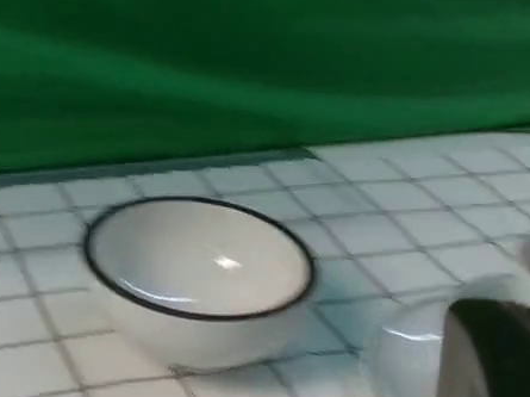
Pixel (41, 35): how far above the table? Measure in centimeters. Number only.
8.6
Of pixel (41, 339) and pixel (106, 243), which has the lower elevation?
pixel (41, 339)
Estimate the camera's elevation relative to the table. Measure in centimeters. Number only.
31.3
